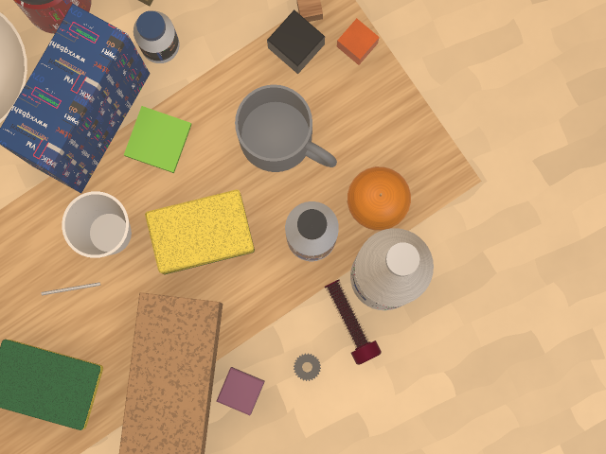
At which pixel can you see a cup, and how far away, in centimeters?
[96, 225], 155.1 centimeters

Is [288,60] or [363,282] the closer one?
[363,282]

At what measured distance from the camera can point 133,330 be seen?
5.069 feet

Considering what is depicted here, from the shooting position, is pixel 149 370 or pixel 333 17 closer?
pixel 149 370

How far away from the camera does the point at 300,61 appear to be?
152.5 centimetres

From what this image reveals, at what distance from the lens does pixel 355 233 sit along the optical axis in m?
1.55

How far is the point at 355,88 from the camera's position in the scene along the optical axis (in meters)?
1.57

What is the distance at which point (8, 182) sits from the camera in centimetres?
156.1

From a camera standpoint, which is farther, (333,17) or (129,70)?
(333,17)

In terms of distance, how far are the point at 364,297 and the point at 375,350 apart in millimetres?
90

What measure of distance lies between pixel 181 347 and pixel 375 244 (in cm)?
26.5

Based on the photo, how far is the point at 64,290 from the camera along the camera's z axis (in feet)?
5.07

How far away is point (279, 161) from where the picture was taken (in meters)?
1.47

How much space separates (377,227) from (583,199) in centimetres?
24.1

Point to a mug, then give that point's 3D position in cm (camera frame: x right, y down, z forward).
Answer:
[277,130], at (-2.8, -10.9, 156.1)

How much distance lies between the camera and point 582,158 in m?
1.56

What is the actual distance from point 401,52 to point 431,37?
39mm

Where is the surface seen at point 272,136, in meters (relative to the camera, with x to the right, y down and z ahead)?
(-0.035, -0.102, 1.560)

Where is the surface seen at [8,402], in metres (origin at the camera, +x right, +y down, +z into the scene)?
(-0.321, 0.191, 1.513)
